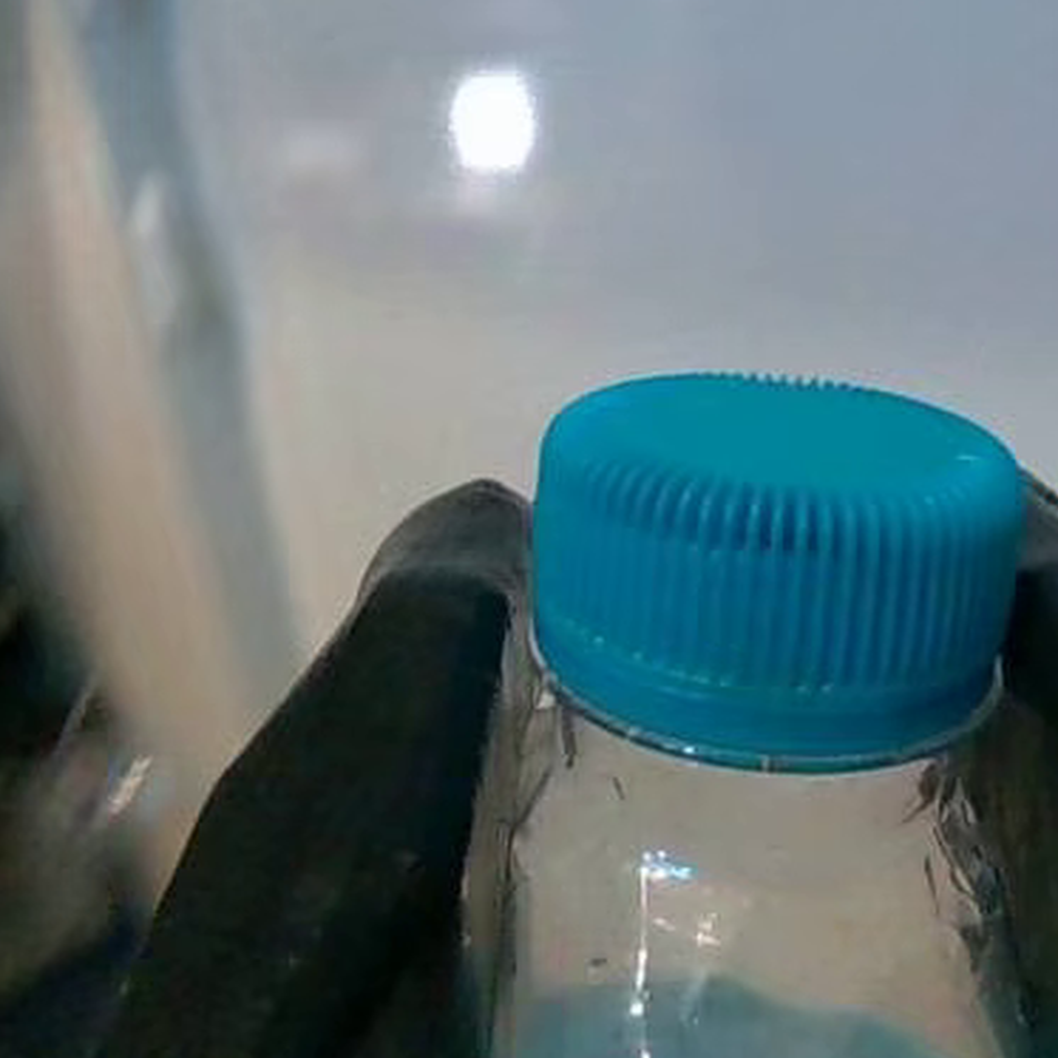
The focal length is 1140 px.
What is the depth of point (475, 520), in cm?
7.8
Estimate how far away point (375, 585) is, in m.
0.072
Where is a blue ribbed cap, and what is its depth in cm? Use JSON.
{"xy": [775, 560], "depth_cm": 6.3}
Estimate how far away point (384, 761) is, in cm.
6.2
